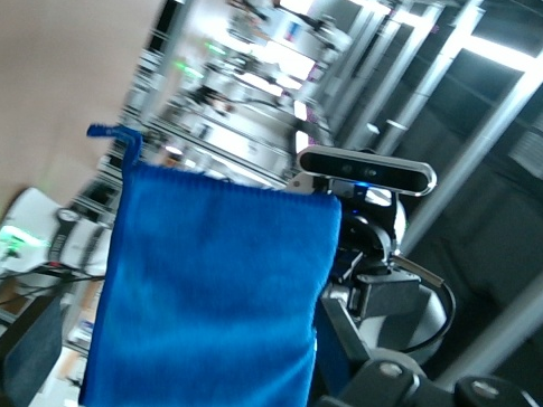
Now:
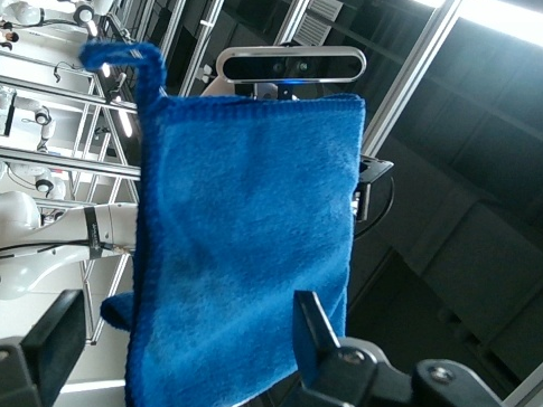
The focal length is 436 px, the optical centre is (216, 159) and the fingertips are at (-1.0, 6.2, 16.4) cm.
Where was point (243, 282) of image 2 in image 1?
[183, 306]
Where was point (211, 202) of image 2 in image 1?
[170, 240]
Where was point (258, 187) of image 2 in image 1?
[209, 240]
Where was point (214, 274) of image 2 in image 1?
[157, 290]
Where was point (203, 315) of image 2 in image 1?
[146, 317]
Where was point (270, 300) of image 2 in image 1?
[212, 334]
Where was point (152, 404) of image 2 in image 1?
[102, 374]
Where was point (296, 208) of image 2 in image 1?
[243, 267]
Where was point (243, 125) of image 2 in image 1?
[202, 192]
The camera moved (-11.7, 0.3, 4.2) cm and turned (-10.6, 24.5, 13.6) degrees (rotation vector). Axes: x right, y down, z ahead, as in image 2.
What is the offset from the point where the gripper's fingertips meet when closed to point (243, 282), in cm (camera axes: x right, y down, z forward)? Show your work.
In image 1: (183, 306)
Lens distortion: small
Without the rotation = (183, 306) rotated by (10.6, -24.5, -13.6) degrees = (15, 259)
Disparity in x = 15 - 243 = -228 px
Pixels from centre = 15 - 216 = -201 px
Depth = (focal length · move right - pixels from centre · move ahead) / disparity = (436 · (-11.7) - (-201) · 4.2) / (-228) = (-5101.2 - (-844.2)) / (-228) = -4257 / (-228) = 18.7 cm
Right of the camera = (x - centre x) · depth / focal length = (243 - 216) · 18.7 / 436 = 1.2 cm
Down from the camera = (y - centre y) · depth / focal length = (282 - 159) · 18.7 / 436 = 5.3 cm
Offset = (right, down, depth) - fingertips = (1.2, 5.3, 18.7) - (-1.0, 6.2, 16.4) = (2.2, -0.9, 2.3) cm
Between the fingers? no
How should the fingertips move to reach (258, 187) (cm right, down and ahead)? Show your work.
In image 1: (209, 240)
Lens distortion: small
Without the rotation = (209, 240) rotated by (10.6, -24.5, -13.6) degrees = (24, 185)
Disparity in x = 24 - 258 = -234 px
Pixels from centre = 24 - 216 = -192 px
Depth = (focal length · move right - pixels from centre · move ahead) / disparity = (436 · (-11.7) - (-192) · 4.2) / (-234) = (-5101.2 - (-806.4)) / (-234) = -4294.8 / (-234) = 18.4 cm
Right of the camera = (x - centre x) · depth / focal length = (258 - 216) · 18.4 / 436 = 1.8 cm
Down from the camera = (y - centre y) · depth / focal length = (187 - 159) · 18.4 / 436 = 1.2 cm
Offset = (right, down, depth) - fingertips = (1.8, 1.2, 18.4) - (-1.0, 6.2, 16.4) = (2.8, -5.0, 2.0) cm
Between the fingers? no
